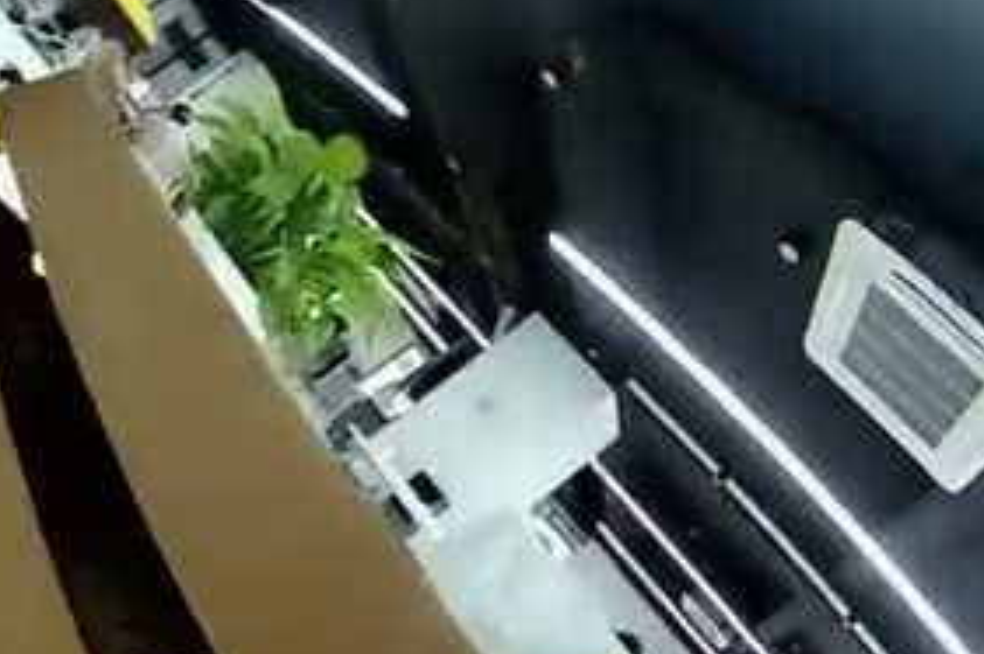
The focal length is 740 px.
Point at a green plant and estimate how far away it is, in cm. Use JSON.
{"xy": [267, 187], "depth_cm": 81.6}
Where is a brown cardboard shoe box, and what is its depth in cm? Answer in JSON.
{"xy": [166, 473], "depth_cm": 14.7}
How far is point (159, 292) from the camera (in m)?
0.179
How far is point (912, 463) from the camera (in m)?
2.803
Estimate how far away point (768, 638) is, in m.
5.048
